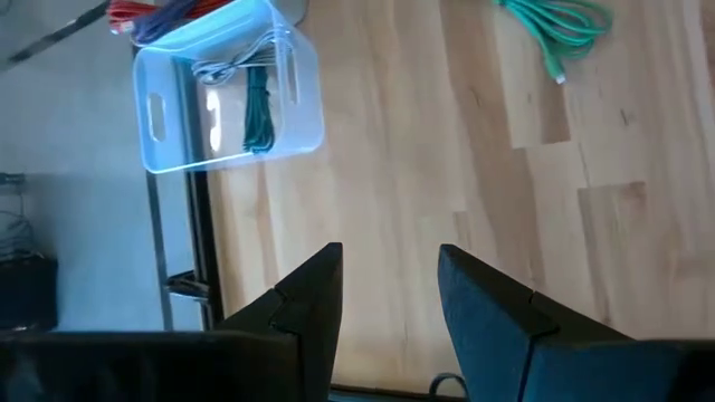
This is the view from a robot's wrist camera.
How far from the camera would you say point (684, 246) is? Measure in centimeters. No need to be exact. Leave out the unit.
26
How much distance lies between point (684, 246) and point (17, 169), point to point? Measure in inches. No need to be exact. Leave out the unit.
131
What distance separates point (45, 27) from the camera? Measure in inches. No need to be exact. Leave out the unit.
88
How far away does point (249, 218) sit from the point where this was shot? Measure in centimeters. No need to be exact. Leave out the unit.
44
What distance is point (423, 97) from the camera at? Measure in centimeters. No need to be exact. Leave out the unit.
34
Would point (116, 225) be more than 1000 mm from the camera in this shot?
yes
